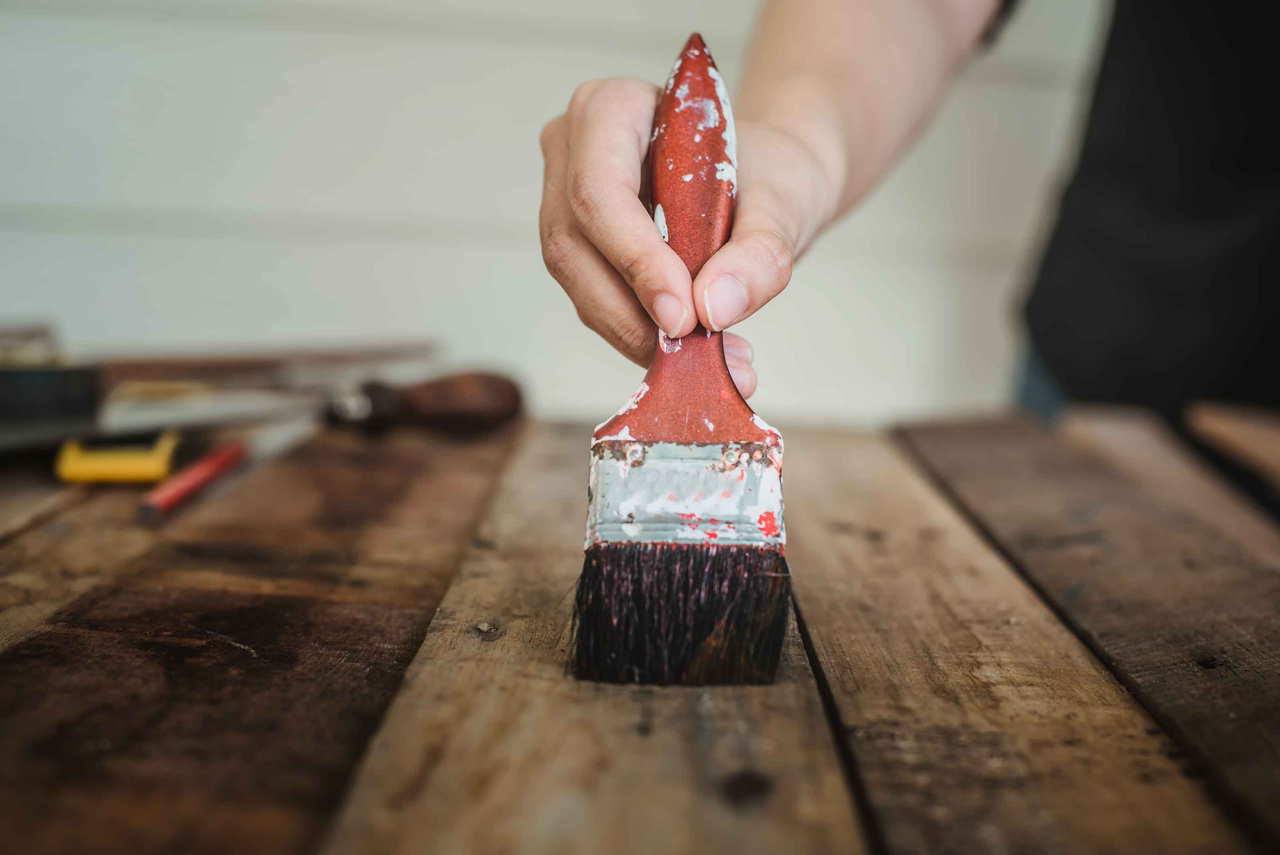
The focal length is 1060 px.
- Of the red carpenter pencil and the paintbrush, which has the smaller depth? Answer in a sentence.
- When the red carpenter pencil and the paintbrush are compared by distance to the camera, the closer is the paintbrush.
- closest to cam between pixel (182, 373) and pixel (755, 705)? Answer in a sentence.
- Checking pixel (182, 373) against pixel (755, 705), the one with less depth is pixel (755, 705).
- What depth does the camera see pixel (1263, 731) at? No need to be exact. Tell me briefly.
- The depth at pixel (1263, 731) is 32 cm.
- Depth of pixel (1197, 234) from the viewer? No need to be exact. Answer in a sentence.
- As far as I can tell, pixel (1197, 234) is 68 cm from the camera.
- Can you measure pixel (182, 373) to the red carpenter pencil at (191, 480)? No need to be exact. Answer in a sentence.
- Pixel (182, 373) and the red carpenter pencil at (191, 480) sit about 16 cm from each other.
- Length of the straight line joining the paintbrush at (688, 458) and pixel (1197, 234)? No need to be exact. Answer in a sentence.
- The vector from the paintbrush at (688, 458) to pixel (1197, 234) has a length of 50 cm.
